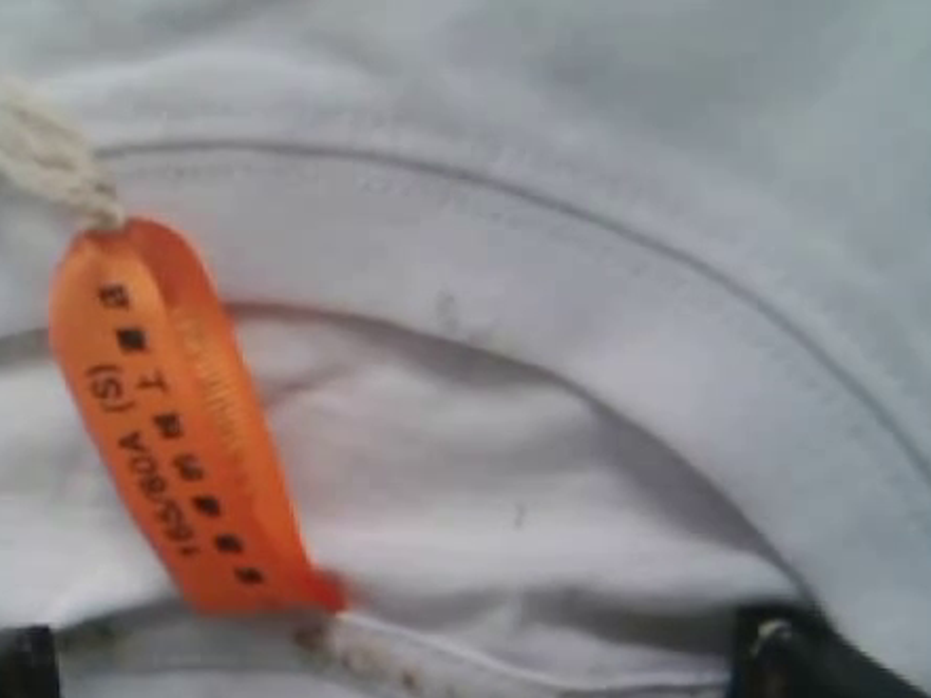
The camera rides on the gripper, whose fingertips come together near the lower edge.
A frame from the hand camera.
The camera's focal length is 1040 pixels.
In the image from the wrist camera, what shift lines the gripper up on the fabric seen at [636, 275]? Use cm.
Right by 2.3 centimetres, up by 5.0 centimetres

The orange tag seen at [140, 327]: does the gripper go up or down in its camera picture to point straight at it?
Up

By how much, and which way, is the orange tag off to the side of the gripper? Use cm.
Left by 2.4 centimetres

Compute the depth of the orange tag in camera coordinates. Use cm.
9.7 centimetres

